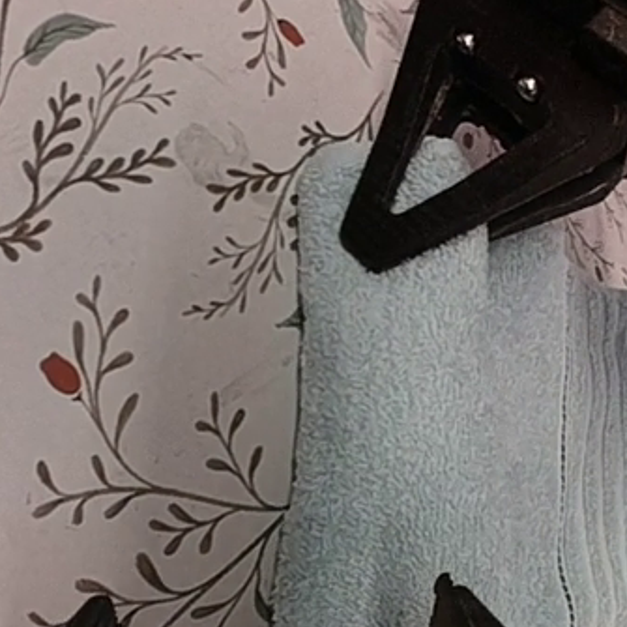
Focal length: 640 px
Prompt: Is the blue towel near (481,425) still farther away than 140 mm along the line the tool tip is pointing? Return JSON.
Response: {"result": false}

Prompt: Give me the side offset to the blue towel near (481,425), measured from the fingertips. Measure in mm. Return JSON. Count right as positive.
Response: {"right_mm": 52}

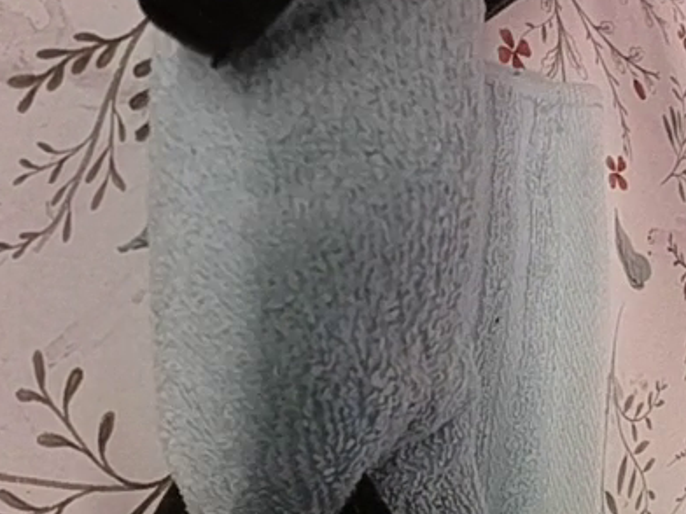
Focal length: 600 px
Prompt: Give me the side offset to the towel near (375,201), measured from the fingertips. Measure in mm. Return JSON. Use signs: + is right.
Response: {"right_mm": 15}

